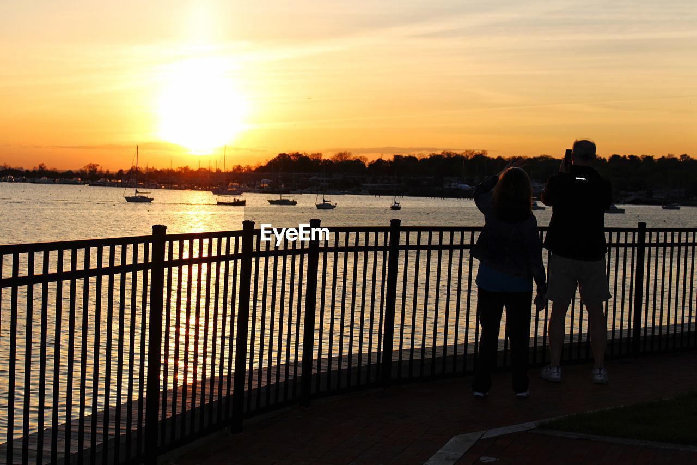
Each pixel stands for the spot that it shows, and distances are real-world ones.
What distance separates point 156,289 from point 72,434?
1009 millimetres

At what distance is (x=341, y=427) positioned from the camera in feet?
19.8

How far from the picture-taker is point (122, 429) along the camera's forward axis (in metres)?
5.25

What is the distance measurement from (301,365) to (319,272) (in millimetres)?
32764

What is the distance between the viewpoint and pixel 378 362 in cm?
726

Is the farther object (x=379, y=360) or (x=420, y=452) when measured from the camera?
(x=379, y=360)

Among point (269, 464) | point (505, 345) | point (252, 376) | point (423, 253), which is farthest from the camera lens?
point (423, 253)

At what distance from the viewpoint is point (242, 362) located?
5883 mm

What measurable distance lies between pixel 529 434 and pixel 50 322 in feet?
78.7

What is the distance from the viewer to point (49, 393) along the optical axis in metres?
16.3

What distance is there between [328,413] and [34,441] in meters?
2.31

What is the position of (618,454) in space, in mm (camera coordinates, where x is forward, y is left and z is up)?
(5199, -1714, -1408)

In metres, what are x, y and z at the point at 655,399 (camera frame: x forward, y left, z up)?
(6.80, -2.56, -1.39)

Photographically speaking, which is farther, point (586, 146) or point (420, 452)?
point (586, 146)

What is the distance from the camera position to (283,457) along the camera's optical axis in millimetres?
5340

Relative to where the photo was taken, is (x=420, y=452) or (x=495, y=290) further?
(x=495, y=290)

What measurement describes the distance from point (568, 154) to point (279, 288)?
22.9m

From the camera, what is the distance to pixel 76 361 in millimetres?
18047

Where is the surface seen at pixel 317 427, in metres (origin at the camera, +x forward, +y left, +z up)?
(6.06, 0.23, -1.44)

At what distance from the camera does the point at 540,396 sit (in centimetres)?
701

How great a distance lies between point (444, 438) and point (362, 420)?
768 millimetres

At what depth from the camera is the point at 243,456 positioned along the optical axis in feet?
17.8

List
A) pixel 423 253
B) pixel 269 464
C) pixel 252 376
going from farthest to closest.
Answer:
pixel 423 253, pixel 252 376, pixel 269 464
